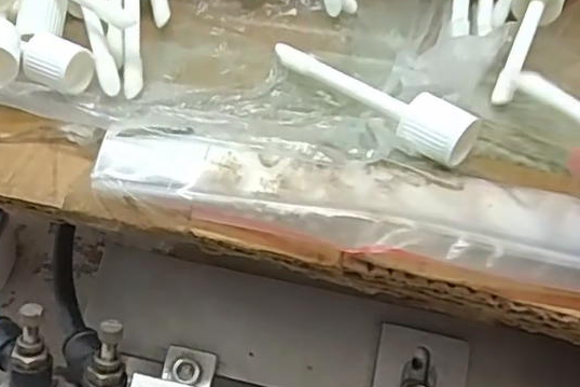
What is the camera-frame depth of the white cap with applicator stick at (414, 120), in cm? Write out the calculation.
Opposite edges: (274, 47), (472, 147)
Physical span across the line of sight ≈ 7.7 cm
Span in the image = √((472 - 274)² + (147 - 47)²) = 222 px
Focal length ≈ 670 px
Distance = focal length × physical span / span in the image = 670 × 7.7 / 222 = 23.2 cm
